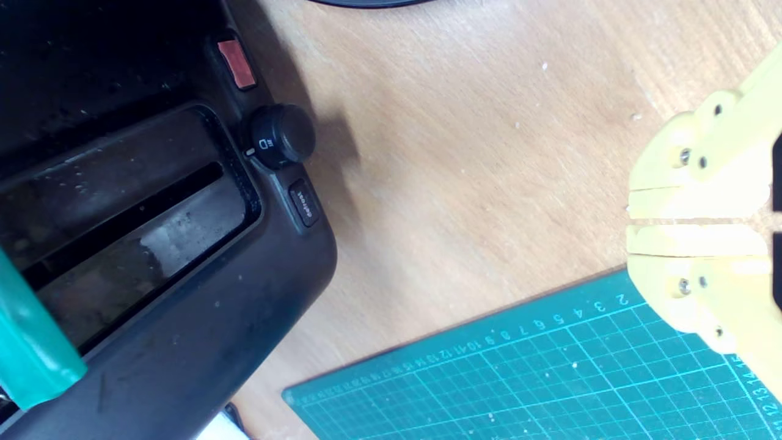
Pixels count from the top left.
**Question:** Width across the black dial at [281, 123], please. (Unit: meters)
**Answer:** I'd estimate 0.043 meters.

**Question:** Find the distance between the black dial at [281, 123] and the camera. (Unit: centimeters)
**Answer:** I'd estimate 29.6 centimeters.

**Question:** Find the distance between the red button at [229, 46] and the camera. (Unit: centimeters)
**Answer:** 30.3 centimeters, roughly.

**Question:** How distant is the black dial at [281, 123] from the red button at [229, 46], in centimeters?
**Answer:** ~6.3 centimeters

